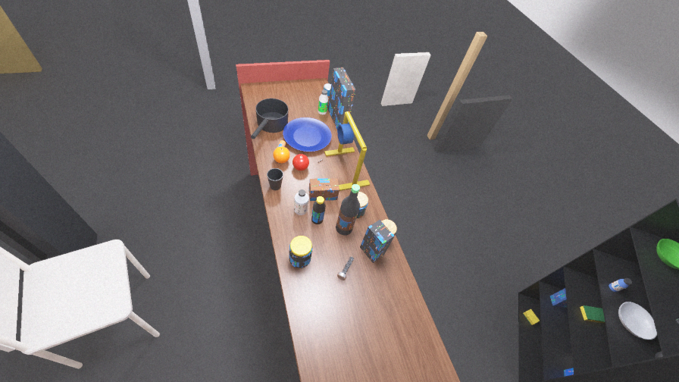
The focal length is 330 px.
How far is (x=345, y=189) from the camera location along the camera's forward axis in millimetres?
1574

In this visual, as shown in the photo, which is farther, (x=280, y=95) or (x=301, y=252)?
(x=280, y=95)

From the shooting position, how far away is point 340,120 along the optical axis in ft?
5.731

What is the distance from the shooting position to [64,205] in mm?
1835

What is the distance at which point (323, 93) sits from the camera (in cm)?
177.6

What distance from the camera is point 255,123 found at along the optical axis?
5.794 ft

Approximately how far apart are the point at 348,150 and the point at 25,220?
1550 millimetres

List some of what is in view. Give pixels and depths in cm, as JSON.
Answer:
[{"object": "bottle", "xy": [318, 211], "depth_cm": 135.5}, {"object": "cup", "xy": [275, 176], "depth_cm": 152.0}]

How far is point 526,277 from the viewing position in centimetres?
242.4

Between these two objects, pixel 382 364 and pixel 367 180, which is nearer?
pixel 382 364

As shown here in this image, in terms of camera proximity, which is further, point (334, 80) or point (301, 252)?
point (334, 80)

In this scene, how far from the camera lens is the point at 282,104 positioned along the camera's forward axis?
177.2cm

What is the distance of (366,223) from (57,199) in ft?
5.575

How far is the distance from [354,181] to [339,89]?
1.611 feet

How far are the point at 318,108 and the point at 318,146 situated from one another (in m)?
0.284

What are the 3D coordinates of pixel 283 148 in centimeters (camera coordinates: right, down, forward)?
(-27.1, -20.5, 158.2)

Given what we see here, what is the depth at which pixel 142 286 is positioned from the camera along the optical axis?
6.641 ft

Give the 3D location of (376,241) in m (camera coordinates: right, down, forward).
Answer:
(0.142, 0.195, 1.261)
